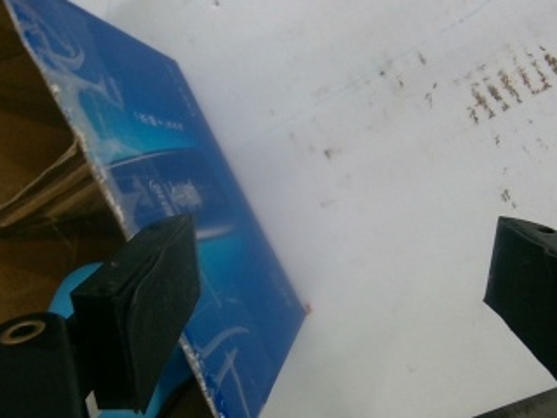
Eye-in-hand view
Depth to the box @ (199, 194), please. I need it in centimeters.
approximately 24.7 centimeters
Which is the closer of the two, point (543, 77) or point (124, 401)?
point (124, 401)
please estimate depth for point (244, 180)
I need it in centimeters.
approximately 32.7 centimeters
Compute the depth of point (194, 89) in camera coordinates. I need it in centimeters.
approximately 32.8 centimeters
